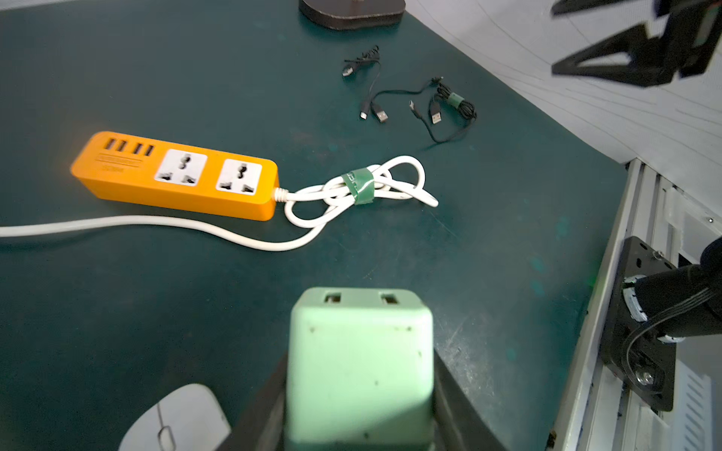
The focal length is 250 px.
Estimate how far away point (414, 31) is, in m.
0.49
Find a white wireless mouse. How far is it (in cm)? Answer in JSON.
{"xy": [184, 423], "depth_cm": 15.8}
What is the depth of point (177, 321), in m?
0.20
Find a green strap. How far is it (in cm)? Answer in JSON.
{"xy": [357, 179], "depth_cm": 25.8}
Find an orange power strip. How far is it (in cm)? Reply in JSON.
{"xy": [134, 170], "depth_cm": 20.7}
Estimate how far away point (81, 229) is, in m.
0.21
